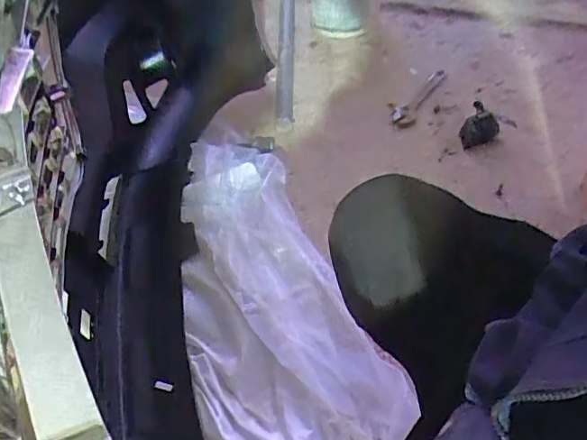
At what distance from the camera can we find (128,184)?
3.616 ft

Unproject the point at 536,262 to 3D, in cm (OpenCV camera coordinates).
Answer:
(24.2, 4.3, 52.8)

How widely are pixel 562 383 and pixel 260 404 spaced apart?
0.680 metres

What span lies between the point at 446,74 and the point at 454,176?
1.276 feet

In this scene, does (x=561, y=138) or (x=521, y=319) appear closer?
(x=521, y=319)

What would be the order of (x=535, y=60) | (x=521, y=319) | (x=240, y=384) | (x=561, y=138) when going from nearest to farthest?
(x=521, y=319)
(x=240, y=384)
(x=561, y=138)
(x=535, y=60)

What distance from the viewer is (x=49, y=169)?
82.8 cm

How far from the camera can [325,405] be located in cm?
84.2

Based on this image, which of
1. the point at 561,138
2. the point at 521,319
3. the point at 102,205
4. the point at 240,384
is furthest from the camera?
the point at 561,138

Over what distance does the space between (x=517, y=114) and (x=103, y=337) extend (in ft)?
3.552

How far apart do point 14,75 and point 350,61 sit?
3.085 ft

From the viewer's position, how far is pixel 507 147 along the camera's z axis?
1242 millimetres

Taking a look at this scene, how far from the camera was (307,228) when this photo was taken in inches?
43.83

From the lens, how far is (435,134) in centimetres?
131.8

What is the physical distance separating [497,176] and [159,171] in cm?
74.8

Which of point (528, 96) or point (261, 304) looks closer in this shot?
point (261, 304)

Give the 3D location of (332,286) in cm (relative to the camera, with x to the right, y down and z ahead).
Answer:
(7.0, 12.0, 96.3)

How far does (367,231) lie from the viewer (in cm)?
56.7

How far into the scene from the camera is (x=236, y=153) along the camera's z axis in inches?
48.76

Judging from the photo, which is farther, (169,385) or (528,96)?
(528,96)

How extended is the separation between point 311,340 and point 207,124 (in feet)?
2.234

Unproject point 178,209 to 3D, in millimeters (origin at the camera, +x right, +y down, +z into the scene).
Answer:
(-245, -22, 1135)

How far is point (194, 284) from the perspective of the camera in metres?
1.015
